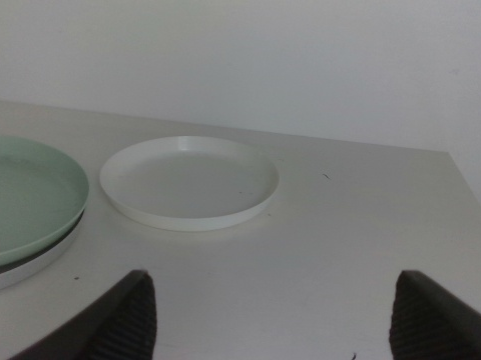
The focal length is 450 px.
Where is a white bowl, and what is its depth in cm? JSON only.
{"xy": [188, 182], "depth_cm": 49.5}
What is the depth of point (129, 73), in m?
0.633
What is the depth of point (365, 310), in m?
0.350
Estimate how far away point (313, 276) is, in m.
0.381
